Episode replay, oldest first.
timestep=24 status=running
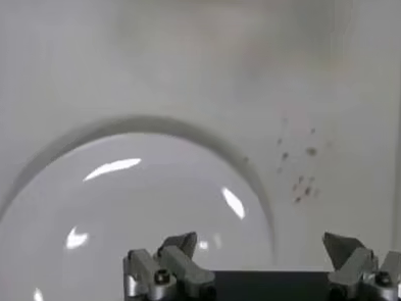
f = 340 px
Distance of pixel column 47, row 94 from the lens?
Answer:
16.2 inches
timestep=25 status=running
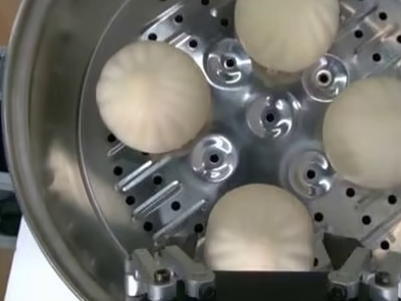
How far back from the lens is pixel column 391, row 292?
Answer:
5.2 inches
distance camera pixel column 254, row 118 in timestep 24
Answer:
17.8 inches
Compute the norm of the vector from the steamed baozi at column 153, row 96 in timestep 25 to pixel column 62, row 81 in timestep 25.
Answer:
2.7 inches
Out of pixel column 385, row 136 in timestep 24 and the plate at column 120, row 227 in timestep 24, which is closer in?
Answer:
The plate at column 120, row 227 in timestep 24
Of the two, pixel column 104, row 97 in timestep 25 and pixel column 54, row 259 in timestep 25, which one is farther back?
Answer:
Pixel column 104, row 97 in timestep 25
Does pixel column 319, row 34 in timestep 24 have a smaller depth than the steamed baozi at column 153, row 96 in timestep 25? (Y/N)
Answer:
N
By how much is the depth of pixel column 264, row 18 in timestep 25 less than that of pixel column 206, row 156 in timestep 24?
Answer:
7.6 inches
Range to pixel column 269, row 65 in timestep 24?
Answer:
18.0 inches
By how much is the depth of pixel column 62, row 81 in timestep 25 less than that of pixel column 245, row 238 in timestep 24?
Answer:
7.5 inches
